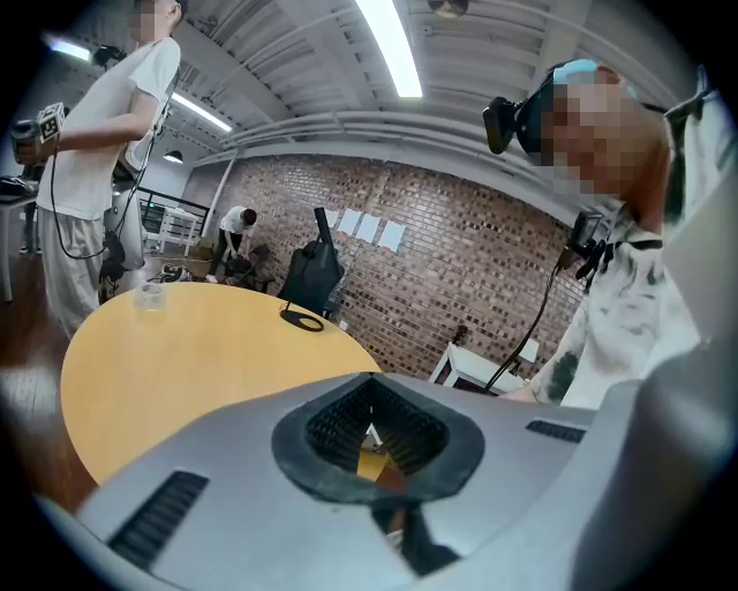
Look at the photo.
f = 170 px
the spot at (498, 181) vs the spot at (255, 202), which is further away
the spot at (255, 202)

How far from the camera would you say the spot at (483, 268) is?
about 1.48 metres

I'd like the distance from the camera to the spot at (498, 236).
about 1.42 metres

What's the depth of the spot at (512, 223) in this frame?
about 1.36 metres

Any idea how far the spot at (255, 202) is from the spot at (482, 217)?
about 3.41 metres

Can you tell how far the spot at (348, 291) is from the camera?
about 1.94 metres

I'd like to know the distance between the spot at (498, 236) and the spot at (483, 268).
about 0.36 metres

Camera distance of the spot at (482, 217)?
about 1.47 metres

